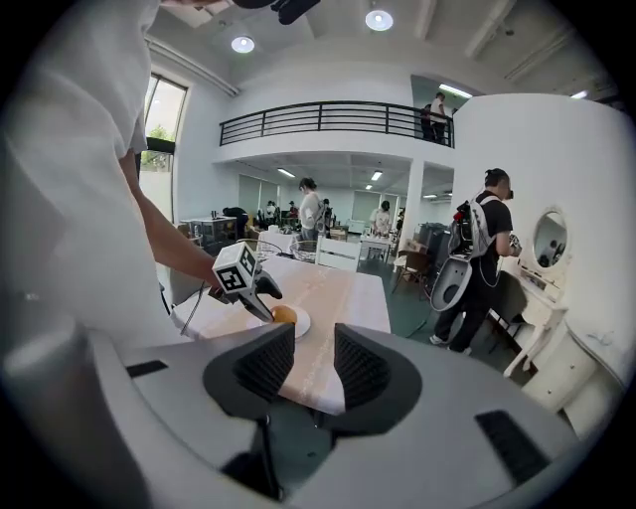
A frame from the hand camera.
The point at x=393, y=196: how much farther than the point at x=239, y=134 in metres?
1.81 m
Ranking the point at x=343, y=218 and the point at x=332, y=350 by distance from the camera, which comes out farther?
The point at x=343, y=218
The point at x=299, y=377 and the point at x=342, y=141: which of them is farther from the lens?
The point at x=342, y=141
